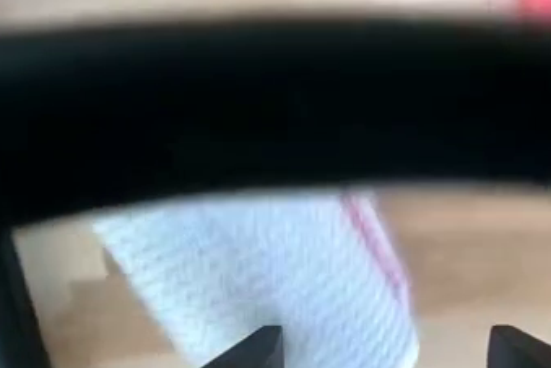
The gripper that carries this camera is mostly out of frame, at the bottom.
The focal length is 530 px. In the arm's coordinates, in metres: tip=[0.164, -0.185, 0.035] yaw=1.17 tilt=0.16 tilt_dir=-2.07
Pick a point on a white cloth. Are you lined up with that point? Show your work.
White cloth: at (267, 328)
Spot straight below the gripper: (399, 306)
Offset right in the image ≈ -0.025 m
Offset up in the image ≈ 0.007 m (measured parallel to the ground, though from here the point appears below the landing spot)
Image right, in the arm's axes = (cos(yaw), sin(yaw)) = (cos(1.17), sin(1.17)) = (0.390, 0.921)
Image up, in the arm's axes = (-sin(yaw), cos(yaw)) = (-0.921, 0.390)
Move = offset right * image right + offset up * image up = -0.025 * (0.390, 0.921) + 0.007 * (-0.921, 0.390) = (-0.016, -0.020) m
Goal = tip + move = (0.164, -0.185) + (-0.016, -0.020) = (0.148, -0.205) m
Length of the move = sqrt((-0.016)^2 + (-0.020)^2) = 0.026 m
Lined up (within 0.02 m)? 0.026 >= 0.02, so no
